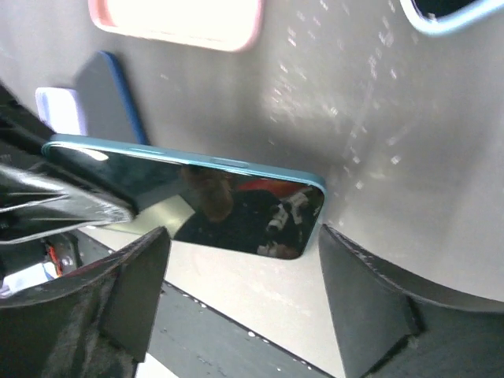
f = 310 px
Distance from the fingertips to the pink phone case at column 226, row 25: 122 mm.
